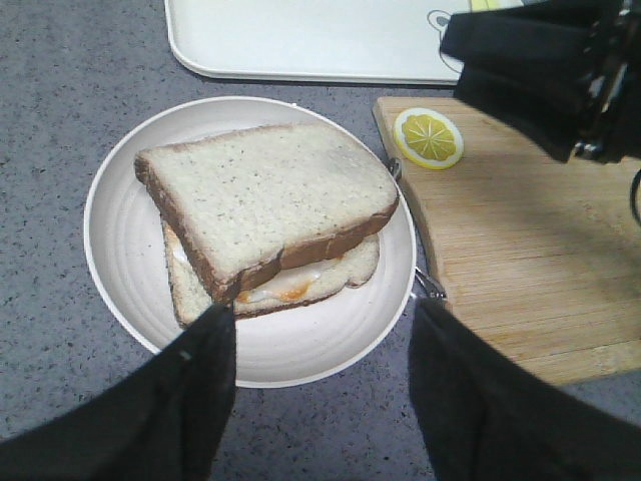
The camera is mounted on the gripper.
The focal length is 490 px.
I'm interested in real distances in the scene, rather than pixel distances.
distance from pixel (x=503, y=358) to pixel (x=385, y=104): 0.330m
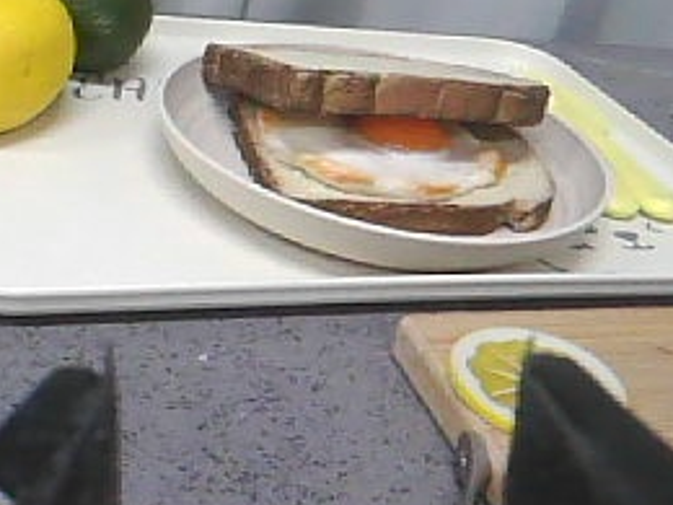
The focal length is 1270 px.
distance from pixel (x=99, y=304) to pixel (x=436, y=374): 0.113m
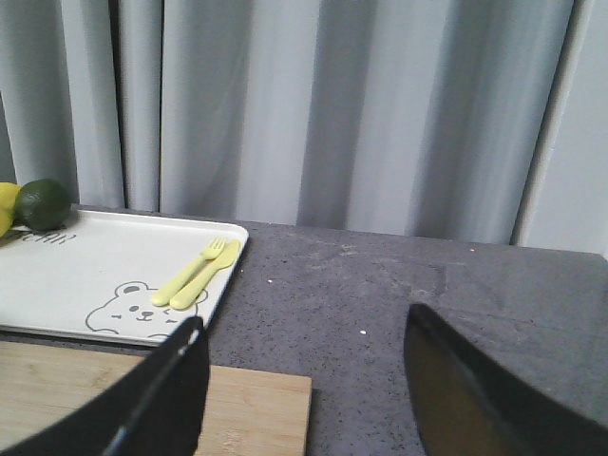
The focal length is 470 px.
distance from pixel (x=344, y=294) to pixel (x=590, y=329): 0.272m
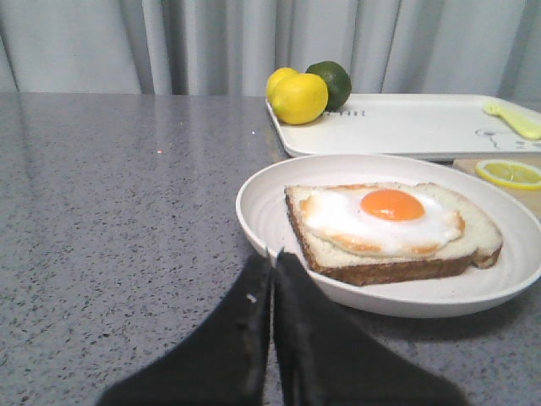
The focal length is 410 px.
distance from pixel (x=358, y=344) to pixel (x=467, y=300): 0.145m
